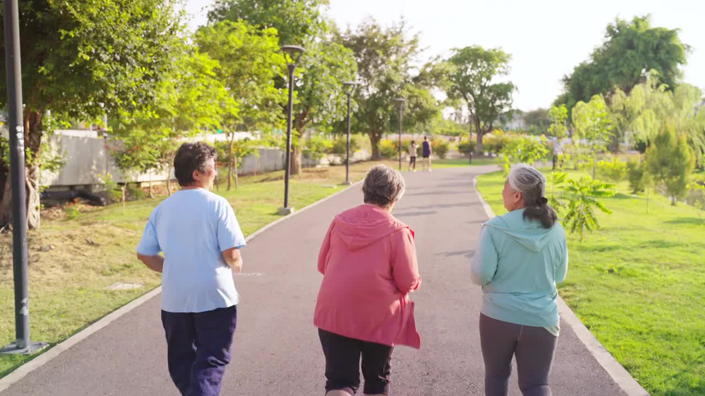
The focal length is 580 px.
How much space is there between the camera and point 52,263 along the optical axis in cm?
852

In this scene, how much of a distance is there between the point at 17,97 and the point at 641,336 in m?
6.01

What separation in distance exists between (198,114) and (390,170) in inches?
628

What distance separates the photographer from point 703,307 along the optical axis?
6398 mm

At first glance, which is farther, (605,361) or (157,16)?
(157,16)

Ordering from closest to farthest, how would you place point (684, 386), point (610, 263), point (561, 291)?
1. point (684, 386)
2. point (561, 291)
3. point (610, 263)

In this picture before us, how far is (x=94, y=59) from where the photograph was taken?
29.2 ft

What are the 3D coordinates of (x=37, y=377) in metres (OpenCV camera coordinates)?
(-2.42, 1.38, 4.45)

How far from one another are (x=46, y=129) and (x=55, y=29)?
341cm

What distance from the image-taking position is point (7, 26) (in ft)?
16.1

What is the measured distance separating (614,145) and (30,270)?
50.3 meters

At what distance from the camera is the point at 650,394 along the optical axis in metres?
4.10

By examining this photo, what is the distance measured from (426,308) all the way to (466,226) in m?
6.48

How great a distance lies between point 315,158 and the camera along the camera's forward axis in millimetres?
34000

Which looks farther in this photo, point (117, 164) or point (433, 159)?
point (433, 159)

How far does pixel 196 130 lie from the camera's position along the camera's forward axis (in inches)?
780

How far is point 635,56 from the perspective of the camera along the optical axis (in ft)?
204

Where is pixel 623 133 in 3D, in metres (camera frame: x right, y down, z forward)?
(17.50, -4.17, 37.41)

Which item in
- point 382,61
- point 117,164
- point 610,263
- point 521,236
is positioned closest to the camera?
point 521,236

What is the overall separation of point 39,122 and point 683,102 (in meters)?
31.1

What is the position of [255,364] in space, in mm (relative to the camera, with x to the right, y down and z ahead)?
(-786, 1352, 4691)

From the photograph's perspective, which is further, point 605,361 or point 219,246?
point 605,361

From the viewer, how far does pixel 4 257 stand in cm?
872
